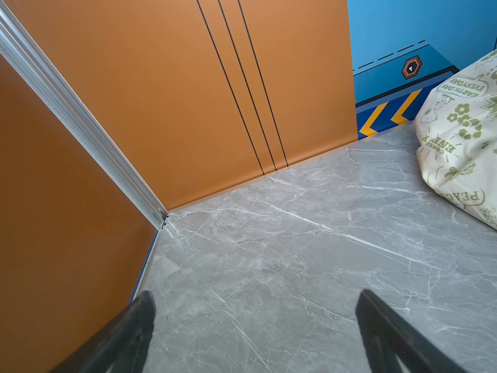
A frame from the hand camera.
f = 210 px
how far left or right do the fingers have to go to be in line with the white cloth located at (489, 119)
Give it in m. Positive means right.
0.341
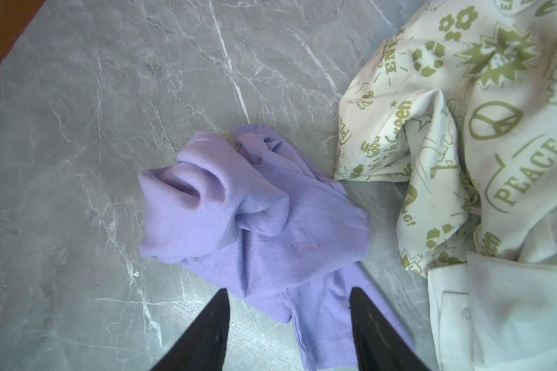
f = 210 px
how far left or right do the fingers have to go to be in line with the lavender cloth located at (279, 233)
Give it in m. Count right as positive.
-0.008
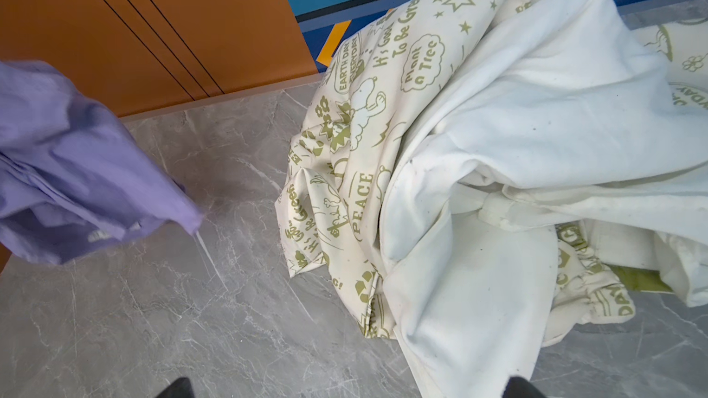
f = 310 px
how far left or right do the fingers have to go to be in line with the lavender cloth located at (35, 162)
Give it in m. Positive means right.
-0.274
